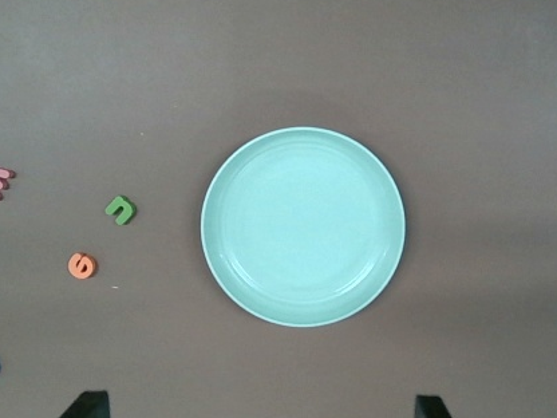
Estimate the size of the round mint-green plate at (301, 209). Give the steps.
Real size ≈ 19.8 cm
Edges: (201, 227), (405, 227)
Size in pixels = 405 - 201 = 204 px
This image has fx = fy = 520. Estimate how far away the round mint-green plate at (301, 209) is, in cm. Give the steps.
Distance = focal length · real size / size in pixels = 520 · 19.8 / 204 = 50.5 cm
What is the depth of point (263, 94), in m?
0.506
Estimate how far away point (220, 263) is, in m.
0.518
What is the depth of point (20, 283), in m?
0.545
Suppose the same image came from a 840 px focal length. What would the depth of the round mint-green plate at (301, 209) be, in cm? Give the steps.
Distance = focal length · real size / size in pixels = 840 · 19.8 / 204 = 81.5 cm
